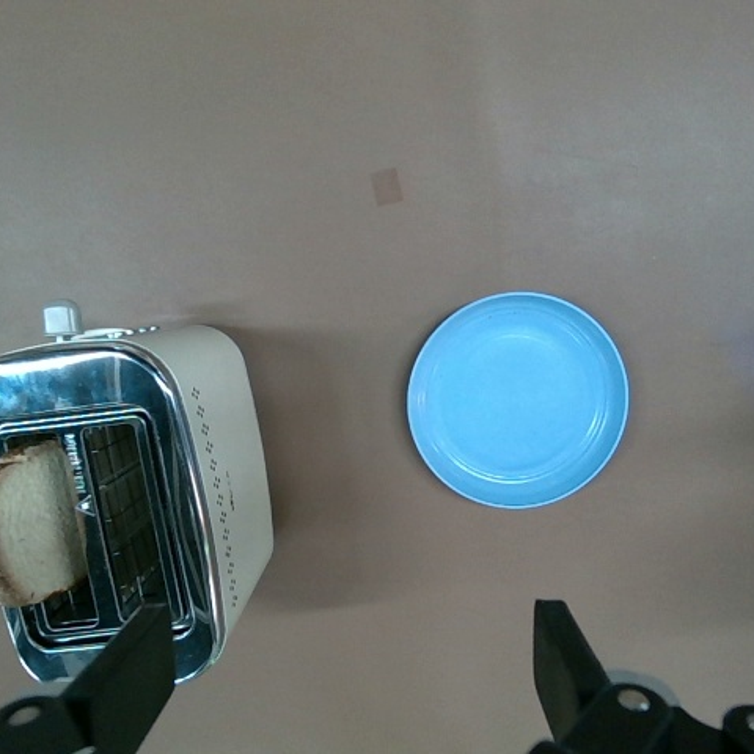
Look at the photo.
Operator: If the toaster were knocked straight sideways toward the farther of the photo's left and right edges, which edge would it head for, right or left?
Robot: right
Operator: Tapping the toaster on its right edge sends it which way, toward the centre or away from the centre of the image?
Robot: away from the centre
